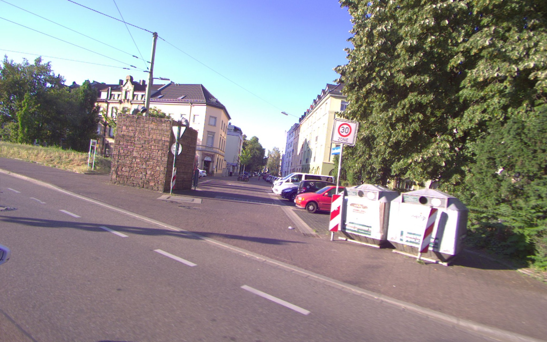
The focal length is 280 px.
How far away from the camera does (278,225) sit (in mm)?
9282

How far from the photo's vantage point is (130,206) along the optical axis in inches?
355

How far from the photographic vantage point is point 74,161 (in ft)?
65.2

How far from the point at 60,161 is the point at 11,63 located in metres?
28.2

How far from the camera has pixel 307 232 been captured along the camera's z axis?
8.96m

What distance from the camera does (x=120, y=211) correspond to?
26.6 ft

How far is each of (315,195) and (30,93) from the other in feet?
136

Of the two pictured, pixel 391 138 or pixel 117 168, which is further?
pixel 117 168

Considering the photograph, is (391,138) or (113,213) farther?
(391,138)

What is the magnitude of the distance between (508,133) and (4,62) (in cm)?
5160

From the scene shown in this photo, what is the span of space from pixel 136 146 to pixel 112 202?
560 centimetres

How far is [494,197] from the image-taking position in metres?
8.09

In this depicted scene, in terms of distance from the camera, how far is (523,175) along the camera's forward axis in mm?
7935

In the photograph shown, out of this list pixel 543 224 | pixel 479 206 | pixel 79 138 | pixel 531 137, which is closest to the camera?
pixel 543 224

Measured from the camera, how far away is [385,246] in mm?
7690

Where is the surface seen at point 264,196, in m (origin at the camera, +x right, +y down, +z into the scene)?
(-0.75, 1.28, 20.45)

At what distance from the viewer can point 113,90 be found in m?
55.1

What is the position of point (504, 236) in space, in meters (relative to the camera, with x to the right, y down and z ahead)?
(6.91, 1.68, 8.47)

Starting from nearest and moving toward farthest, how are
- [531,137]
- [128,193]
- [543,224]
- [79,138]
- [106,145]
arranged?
[543,224] → [531,137] → [128,193] → [79,138] → [106,145]

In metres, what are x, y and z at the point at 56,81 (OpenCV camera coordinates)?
(-30.67, -13.16, 39.56)

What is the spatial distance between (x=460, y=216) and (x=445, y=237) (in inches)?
21.9

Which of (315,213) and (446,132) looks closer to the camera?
(446,132)

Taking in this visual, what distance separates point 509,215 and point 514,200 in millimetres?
727
